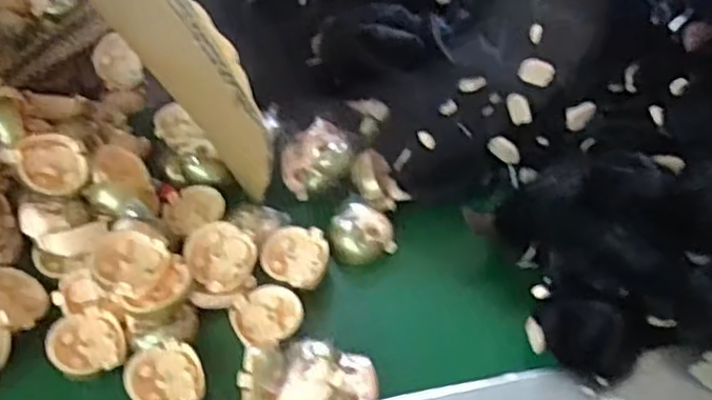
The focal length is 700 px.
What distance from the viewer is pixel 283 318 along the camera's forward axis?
478 millimetres

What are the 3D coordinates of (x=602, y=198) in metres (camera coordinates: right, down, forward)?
(0.165, -0.001, 0.464)

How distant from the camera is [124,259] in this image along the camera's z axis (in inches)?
18.66

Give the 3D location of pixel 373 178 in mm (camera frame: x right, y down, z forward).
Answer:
(14, -16, 542)

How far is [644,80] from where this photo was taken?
1.717 feet

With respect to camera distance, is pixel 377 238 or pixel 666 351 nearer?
pixel 666 351

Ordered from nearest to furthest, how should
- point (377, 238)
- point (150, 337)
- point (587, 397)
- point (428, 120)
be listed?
point (587, 397) < point (150, 337) < point (377, 238) < point (428, 120)

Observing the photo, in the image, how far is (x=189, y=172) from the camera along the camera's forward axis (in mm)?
580

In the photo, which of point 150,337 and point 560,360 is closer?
point 560,360

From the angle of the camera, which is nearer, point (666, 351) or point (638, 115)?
point (666, 351)

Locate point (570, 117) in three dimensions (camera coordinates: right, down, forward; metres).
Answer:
(0.167, -0.064, 0.545)

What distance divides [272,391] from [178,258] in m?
0.124

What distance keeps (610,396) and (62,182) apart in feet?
1.340

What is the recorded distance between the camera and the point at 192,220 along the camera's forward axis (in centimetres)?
54.4

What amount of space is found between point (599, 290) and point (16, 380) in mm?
387

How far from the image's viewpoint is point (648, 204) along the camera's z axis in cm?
45.4

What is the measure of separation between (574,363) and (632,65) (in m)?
0.240

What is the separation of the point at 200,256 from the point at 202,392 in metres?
0.099

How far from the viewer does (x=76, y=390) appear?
0.468 m

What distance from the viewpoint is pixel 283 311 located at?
1.580 ft

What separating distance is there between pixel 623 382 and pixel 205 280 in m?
0.283

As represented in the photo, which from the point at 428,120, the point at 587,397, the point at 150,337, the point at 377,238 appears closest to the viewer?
the point at 587,397

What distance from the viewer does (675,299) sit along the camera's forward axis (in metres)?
0.438
